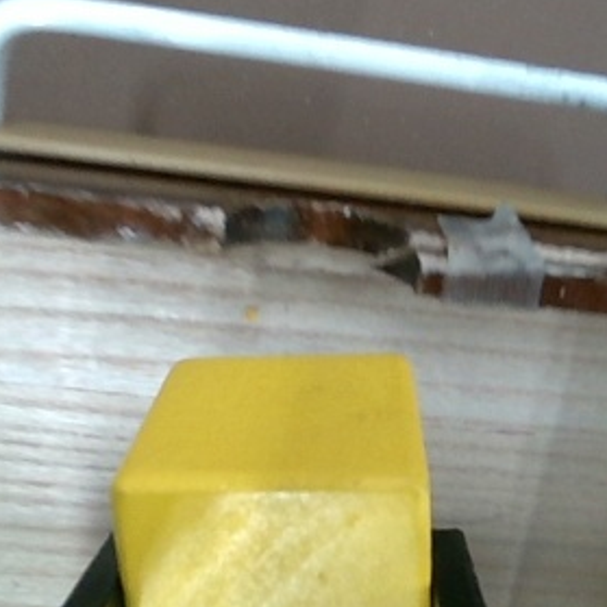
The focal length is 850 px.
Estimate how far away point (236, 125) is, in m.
0.337
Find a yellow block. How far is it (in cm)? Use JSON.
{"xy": [270, 492], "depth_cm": 13.0}
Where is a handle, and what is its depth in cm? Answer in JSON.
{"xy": [18, 14], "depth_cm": 17.7}
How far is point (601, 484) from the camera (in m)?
0.257
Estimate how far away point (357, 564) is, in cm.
13.2
